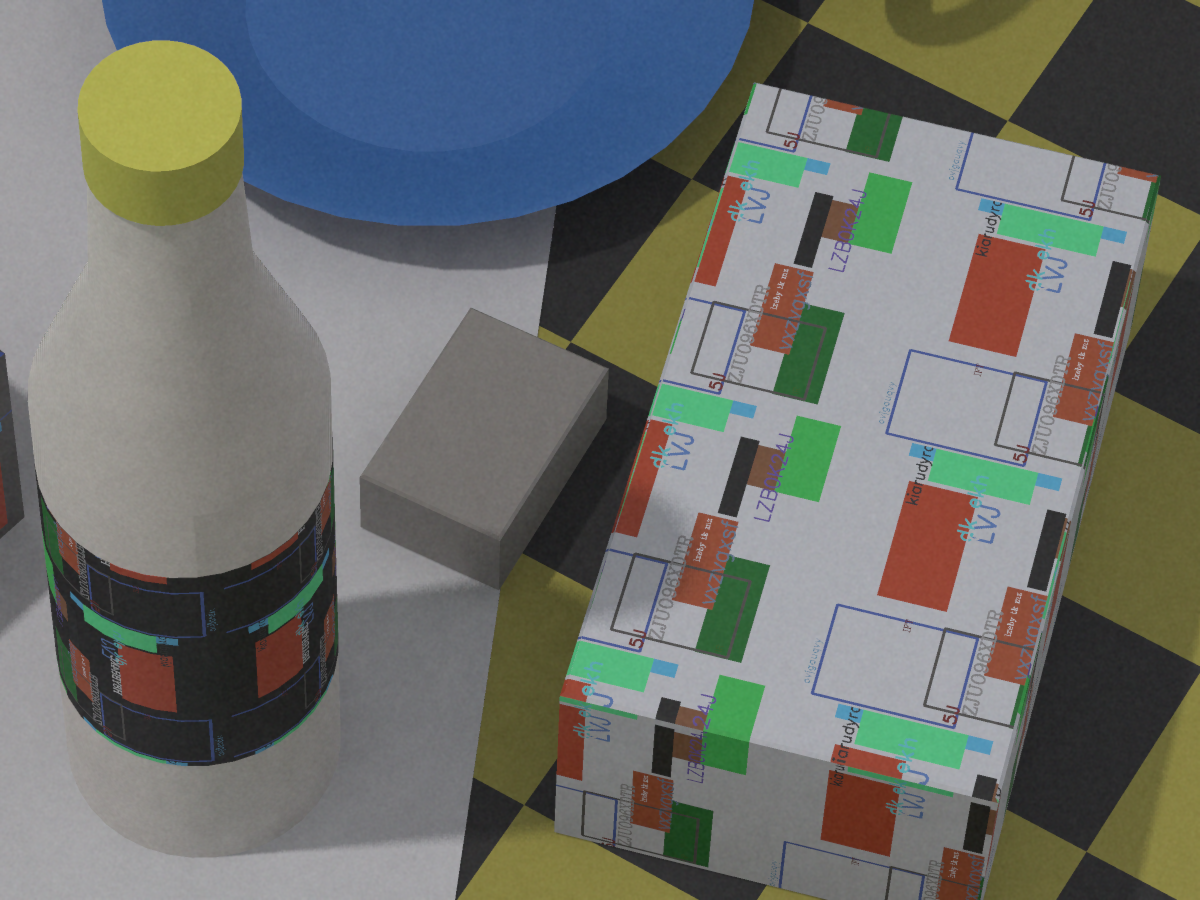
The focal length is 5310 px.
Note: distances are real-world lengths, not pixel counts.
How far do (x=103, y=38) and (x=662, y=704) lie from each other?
0.26m

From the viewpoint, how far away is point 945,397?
114.8cm

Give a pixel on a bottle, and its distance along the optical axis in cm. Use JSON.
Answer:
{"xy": [185, 482], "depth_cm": 102.9}

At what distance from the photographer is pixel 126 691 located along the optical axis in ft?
3.59

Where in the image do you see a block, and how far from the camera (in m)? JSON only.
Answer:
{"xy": [483, 448], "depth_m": 1.183}

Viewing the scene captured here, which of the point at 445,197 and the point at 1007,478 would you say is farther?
the point at 445,197

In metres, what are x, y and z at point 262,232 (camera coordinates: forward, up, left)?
(1.240, 0.051, 0.079)

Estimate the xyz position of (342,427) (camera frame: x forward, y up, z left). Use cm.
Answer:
(121.1, 0.5, 5.9)

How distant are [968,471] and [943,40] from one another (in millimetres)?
173

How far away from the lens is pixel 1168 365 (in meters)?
1.23

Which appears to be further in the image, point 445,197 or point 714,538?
point 445,197

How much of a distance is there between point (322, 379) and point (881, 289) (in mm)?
166

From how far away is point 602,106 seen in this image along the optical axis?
1.25 meters

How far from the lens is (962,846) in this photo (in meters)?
1.11

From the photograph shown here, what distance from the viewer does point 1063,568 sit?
1156 mm

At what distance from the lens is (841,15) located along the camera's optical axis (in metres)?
1.28

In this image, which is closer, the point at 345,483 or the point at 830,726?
the point at 830,726

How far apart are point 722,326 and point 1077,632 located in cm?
10.9

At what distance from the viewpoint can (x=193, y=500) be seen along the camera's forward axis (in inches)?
40.62
